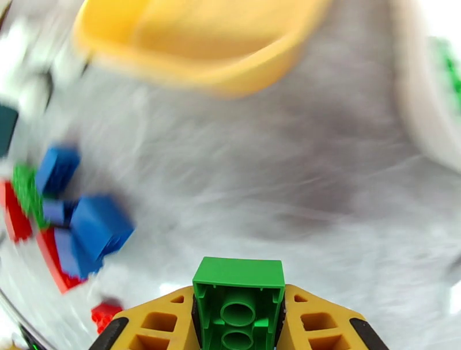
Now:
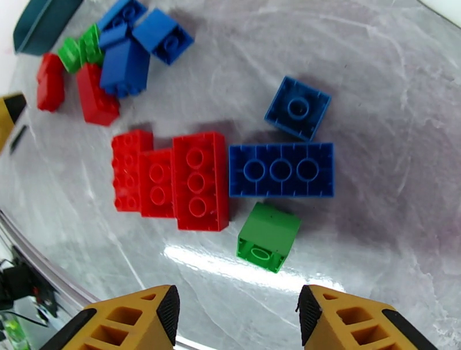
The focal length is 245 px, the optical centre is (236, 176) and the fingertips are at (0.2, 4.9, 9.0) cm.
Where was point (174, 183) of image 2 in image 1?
out of view
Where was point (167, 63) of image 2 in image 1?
[116, 251]
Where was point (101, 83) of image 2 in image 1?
[61, 265]
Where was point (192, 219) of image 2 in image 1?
out of view
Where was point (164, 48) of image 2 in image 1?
[108, 247]
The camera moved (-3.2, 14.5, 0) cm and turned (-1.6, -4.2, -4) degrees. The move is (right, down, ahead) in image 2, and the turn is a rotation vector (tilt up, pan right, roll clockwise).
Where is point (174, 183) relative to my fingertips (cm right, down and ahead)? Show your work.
Same point in image 1: out of view, so can't triangulate
Depth by eye ≈ 16.0 cm
Right of the camera = (x − centre x) × depth / focal length = (174 − 236) × 16.0 / 245 = -4.0 cm
Down from the camera = (y − centre y) × depth / focal length = (183 − 176) × 16.0 / 245 = 0.5 cm
Offset = (right, down, depth) − fingertips = (-4.0, 0.5, 16.0) − (0.2, 4.9, 9.0) = (-4.2, -4.4, 7.0) cm
If I closed now, would that point be between the fingertips? no
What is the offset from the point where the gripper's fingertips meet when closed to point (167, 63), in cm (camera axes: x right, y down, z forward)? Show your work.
Same point in image 1: (116, 251)
Lens distortion: too large to triangulate
Depth by eye ≈ 18.3 cm
Right of the camera ≈ -5.9 cm
Down from the camera ≈ -9.6 cm
Offset = (right, down, depth) − fingertips = (-5.9, -9.6, 18.3) − (0.2, 4.9, 9.0) = (-6.1, -14.5, 9.3) cm
If I closed now, would that point be between the fingertips? no
